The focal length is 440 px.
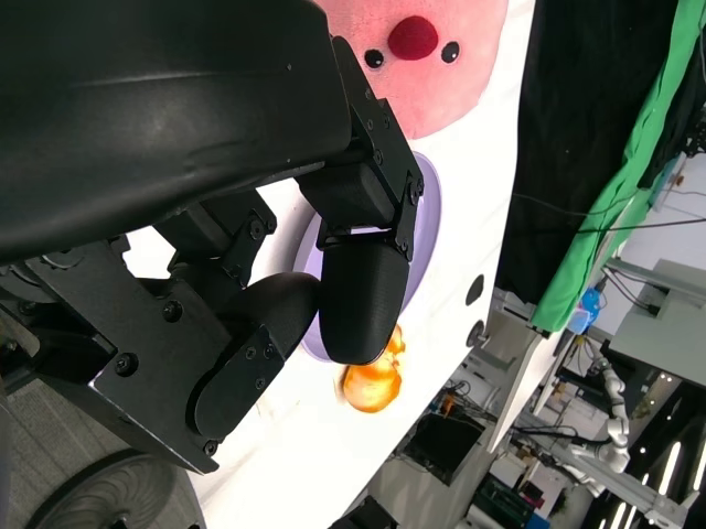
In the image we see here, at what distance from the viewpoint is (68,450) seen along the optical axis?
1073 millimetres

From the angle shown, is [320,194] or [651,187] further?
[651,187]

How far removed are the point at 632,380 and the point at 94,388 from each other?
2.837m

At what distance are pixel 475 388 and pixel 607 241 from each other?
178.9 cm

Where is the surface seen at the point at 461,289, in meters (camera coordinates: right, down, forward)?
(0.161, 0.039, 0.688)

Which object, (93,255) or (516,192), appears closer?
(93,255)

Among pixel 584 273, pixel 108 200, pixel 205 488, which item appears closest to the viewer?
pixel 108 200

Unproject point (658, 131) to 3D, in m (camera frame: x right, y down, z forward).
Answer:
(0.584, -0.261, 0.846)

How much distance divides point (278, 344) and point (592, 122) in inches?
33.50

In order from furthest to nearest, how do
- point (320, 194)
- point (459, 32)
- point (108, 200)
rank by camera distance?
1. point (459, 32)
2. point (320, 194)
3. point (108, 200)

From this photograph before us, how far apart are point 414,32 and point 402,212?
0.122 metres

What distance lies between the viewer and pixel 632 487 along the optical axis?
2.104 metres

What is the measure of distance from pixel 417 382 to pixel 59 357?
2.223ft

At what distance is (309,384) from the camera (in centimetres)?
44.0

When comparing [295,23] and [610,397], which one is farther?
[610,397]

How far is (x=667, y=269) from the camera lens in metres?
1.477

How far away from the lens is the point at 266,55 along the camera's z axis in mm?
72

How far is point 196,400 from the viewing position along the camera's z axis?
3.30 inches

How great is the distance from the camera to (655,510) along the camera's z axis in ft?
6.700

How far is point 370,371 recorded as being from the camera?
47.9cm

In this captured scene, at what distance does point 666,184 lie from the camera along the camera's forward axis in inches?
58.28

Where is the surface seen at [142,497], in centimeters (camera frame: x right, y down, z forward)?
(-66.6, 71.9, 133.3)

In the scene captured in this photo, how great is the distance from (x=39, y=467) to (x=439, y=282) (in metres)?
1.071
